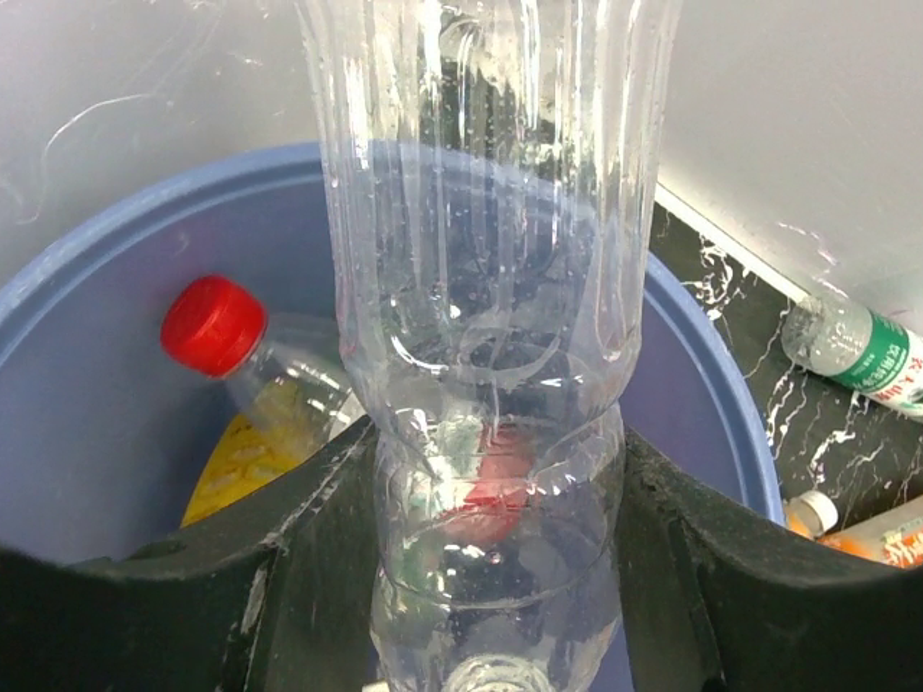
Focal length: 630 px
| left or right from the jaws to the red-capped bottle seen at column 253, row 361 | left |
| the red-capped bottle seen at column 253, row 361 ahead of fingertips along the approach axis | 5.2 cm |
